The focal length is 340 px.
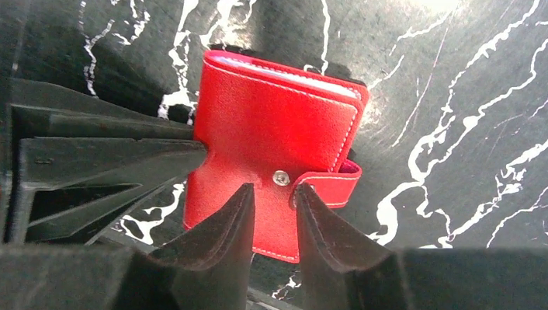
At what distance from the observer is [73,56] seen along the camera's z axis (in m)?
0.162

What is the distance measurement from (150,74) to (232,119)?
1.84 inches

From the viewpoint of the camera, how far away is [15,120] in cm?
13.3

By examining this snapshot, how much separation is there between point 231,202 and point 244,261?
0.068ft

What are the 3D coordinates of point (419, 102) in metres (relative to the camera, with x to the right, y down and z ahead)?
(0.072, -0.026, 0.165)

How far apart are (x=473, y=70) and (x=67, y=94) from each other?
185mm

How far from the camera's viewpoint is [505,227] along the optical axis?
0.668 ft

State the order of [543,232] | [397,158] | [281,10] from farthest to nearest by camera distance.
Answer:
1. [543,232]
2. [397,158]
3. [281,10]

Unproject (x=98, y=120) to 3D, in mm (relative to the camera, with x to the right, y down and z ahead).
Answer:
(-77, -15, 147)

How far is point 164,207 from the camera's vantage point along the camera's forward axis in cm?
20.9

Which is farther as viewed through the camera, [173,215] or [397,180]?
[173,215]

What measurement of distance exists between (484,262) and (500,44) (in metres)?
0.154

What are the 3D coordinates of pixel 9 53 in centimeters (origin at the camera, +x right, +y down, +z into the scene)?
(-12.9, -5.0, 16.3)

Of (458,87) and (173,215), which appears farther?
(173,215)

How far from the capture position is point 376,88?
0.162 m

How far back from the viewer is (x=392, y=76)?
159 mm

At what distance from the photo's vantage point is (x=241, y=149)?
0.168 m

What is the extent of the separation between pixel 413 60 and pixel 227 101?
8.8 cm

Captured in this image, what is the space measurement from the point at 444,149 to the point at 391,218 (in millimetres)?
53

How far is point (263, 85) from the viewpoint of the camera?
14.9 cm

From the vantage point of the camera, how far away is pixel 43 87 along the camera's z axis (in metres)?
0.144

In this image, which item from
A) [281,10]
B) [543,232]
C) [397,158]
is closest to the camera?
[281,10]
